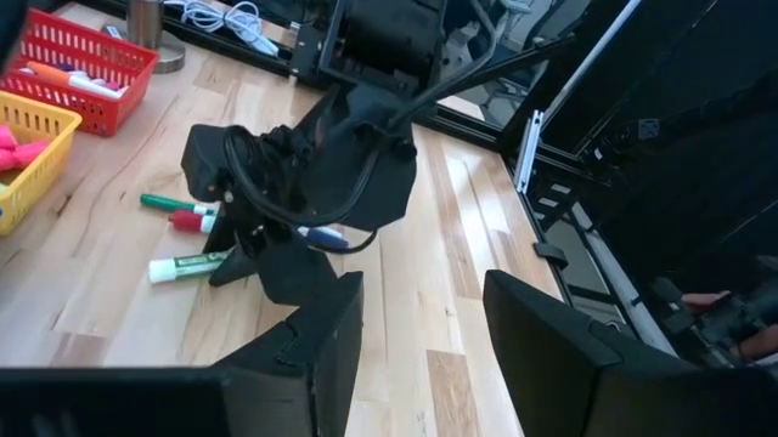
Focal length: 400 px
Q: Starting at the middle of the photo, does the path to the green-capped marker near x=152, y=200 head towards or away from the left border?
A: towards
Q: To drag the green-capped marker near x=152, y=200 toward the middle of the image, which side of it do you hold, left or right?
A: right
